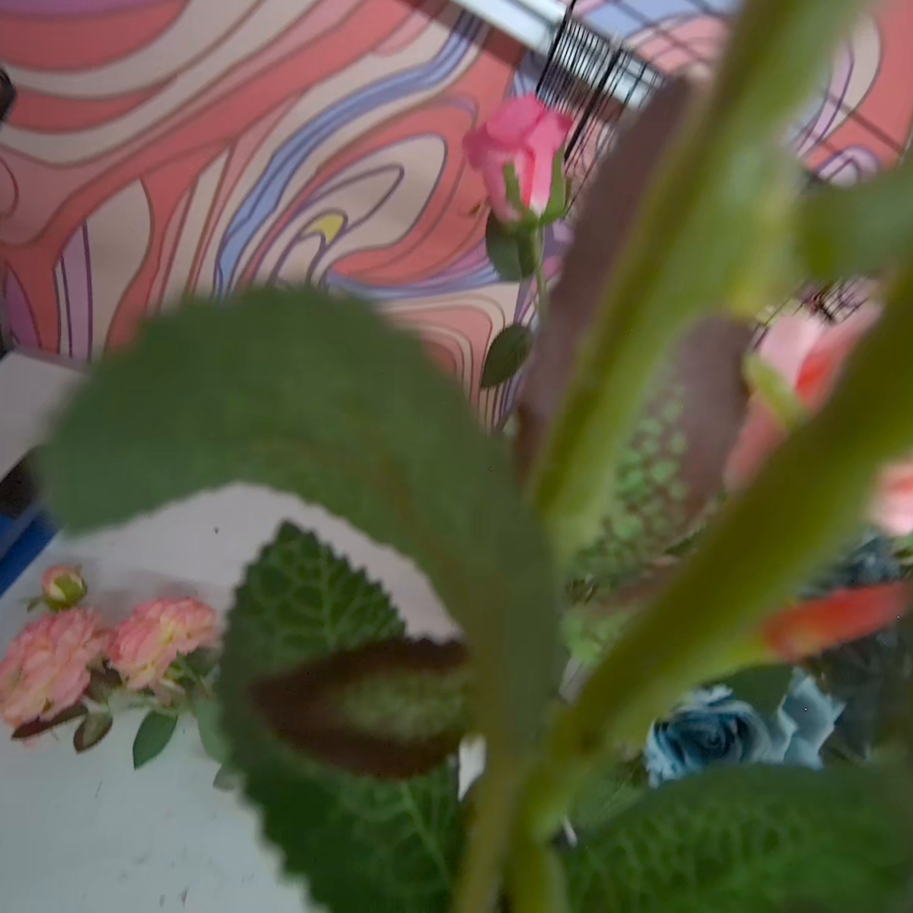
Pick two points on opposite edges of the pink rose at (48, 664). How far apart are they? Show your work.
Real size ≈ 5.6 cm
Edges: (26, 626), (72, 704)
Apparent size = √((72 - 26)² + (704 - 626)²) = 91 px
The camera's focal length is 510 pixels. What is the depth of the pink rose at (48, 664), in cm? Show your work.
Depth = focal length × real size / apparent size = 510 × 5.6 / 91 = 31.4 cm
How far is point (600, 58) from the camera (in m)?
0.396
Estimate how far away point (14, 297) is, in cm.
53.1
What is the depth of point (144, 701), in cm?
37.6
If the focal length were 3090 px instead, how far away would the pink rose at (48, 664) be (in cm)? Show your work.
Depth = focal length × real size / apparent size = 3090 × 5.6 / 91 = 190.2 cm
